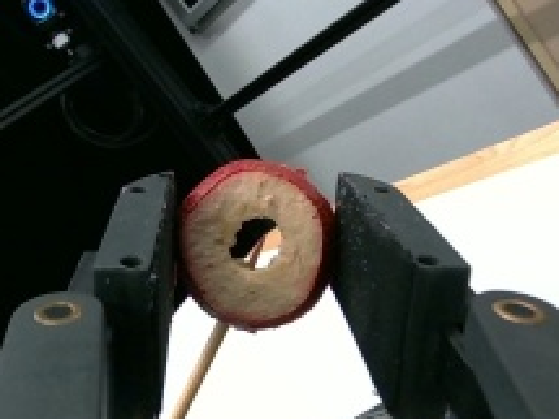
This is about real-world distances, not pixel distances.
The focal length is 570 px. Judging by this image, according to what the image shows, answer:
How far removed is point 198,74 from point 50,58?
1.368ft

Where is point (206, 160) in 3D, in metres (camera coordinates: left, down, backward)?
(0.194, -0.131, -1.474)

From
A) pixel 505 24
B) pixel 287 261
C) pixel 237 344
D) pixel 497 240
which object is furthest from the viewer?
pixel 505 24

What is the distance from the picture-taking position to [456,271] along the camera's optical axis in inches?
2.88

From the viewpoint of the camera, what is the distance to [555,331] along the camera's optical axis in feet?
0.228

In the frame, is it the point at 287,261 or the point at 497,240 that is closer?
the point at 287,261

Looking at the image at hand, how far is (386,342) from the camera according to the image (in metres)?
0.082

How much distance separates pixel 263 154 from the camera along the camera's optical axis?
5.841 ft

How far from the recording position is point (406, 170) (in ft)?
5.208

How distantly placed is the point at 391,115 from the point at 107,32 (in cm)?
75.9

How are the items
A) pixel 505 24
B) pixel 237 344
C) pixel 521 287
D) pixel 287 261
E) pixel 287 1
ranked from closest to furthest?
1. pixel 287 261
2. pixel 521 287
3. pixel 237 344
4. pixel 505 24
5. pixel 287 1

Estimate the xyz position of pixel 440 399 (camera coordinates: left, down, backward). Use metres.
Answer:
(-0.021, 0.025, -0.078)

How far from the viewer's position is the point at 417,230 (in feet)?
0.270

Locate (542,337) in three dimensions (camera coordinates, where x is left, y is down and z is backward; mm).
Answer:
(-29, 14, -68)

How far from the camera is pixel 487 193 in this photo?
1.260 ft

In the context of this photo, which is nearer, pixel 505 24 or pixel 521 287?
pixel 521 287

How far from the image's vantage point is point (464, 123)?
1451 mm

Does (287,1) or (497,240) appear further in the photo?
(287,1)

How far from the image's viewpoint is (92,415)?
0.051 metres

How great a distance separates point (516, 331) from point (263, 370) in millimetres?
322

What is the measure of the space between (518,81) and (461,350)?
140.6 centimetres

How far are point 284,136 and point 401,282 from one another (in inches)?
64.95

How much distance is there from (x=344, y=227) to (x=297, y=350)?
288mm
